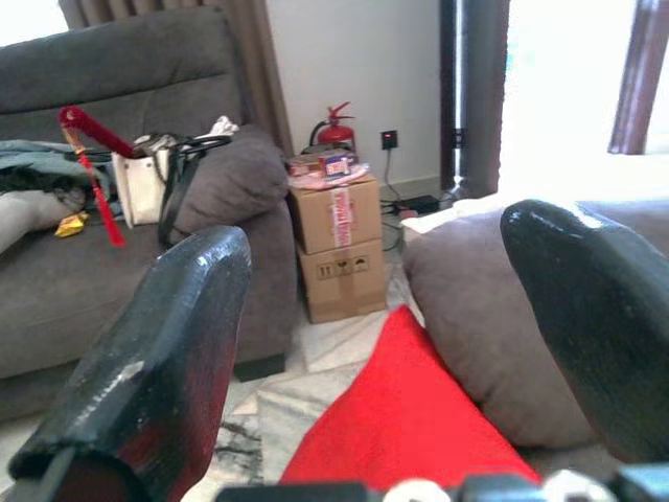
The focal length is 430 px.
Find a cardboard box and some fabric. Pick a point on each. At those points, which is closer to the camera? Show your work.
Cardboard box: at (345, 279), depth ≈ 119.4 cm
Fabric: at (467, 292), depth ≈ 41.7 cm
Depths: 41.7 < 119.4
Closer to the camera: fabric
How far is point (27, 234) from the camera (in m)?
0.944
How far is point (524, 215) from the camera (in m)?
0.095
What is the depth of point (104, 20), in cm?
138.0
